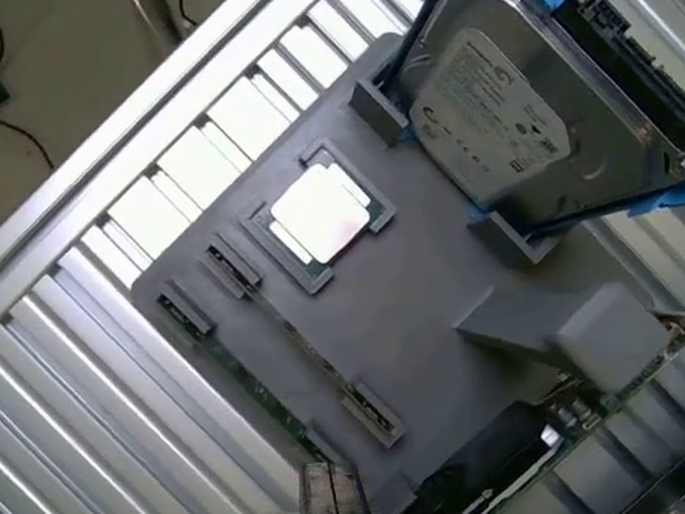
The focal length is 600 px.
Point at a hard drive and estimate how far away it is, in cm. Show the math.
Pixel: (545, 109)
Edges: (440, 1), (635, 196)
Size in the image = sqrt((635 - 440)**2 + (196 - 1)**2) = 276 px
Real size ~ 9.7 cm
Depth = focal length * real size / size in the image = 600 * 9.7 / 276 = 21.1 cm
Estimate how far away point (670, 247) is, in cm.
33.4
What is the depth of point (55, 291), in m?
0.340
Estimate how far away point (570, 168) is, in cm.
22.5
